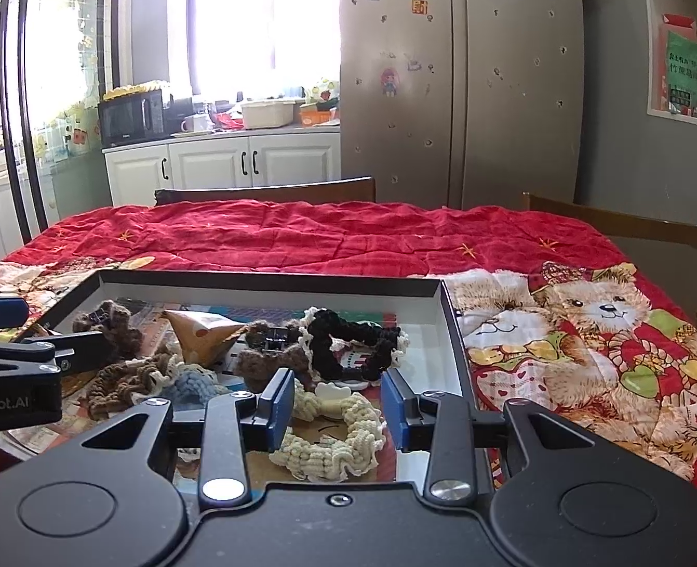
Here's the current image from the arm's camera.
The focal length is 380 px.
Estimate the camera's range to the point at <116, 78>.
Answer: Around 185 cm
Estimate the camera's range to the point at <12, 229>.
Answer: Around 180 cm
Estimate the camera's range to the point at <426, 264>.
Answer: Around 41 cm
Estimate the camera's range to the point at <576, 42>.
Answer: Around 104 cm
Estimate the camera's range to the point at <388, 148>.
Answer: Around 132 cm
